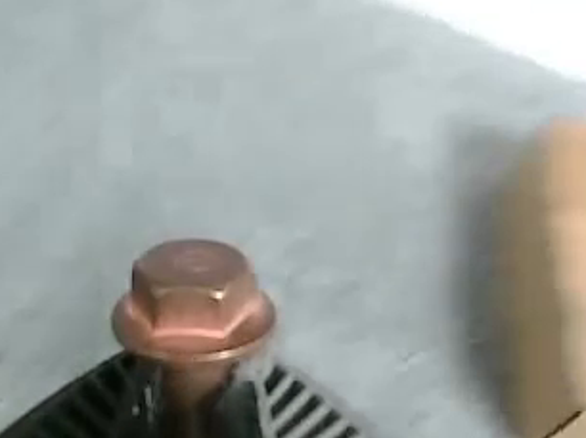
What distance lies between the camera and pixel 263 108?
1.390 ft

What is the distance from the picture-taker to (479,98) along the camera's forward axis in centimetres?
47.2

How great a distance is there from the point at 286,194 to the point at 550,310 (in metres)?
0.12

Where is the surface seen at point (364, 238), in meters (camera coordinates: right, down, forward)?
(0.032, 0.009, 0.393)

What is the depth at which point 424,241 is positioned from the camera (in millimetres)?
402

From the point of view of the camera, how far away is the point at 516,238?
41.9 cm

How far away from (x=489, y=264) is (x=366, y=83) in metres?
0.12

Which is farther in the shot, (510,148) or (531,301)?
(510,148)

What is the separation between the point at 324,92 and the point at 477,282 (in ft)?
0.40

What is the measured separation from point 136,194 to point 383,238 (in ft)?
0.37

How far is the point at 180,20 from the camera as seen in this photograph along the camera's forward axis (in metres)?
0.45

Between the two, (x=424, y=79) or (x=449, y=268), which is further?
(x=424, y=79)

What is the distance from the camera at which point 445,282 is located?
39.0cm

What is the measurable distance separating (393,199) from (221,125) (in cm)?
8.9

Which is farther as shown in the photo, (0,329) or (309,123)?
(309,123)

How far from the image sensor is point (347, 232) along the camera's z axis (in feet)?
1.29

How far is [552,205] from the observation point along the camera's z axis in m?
0.40

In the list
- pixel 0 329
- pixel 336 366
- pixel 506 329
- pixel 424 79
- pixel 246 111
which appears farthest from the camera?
pixel 424 79

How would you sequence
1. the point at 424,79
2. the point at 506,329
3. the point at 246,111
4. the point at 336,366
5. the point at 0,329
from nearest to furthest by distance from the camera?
the point at 0,329
the point at 336,366
the point at 506,329
the point at 246,111
the point at 424,79

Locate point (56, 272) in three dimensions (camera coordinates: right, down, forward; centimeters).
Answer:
(-9.5, 2.1, 33.9)

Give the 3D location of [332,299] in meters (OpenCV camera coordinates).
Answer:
(0.017, 0.034, 0.368)

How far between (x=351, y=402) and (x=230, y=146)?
13.4 centimetres

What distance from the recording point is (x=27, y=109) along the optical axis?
15.09 inches
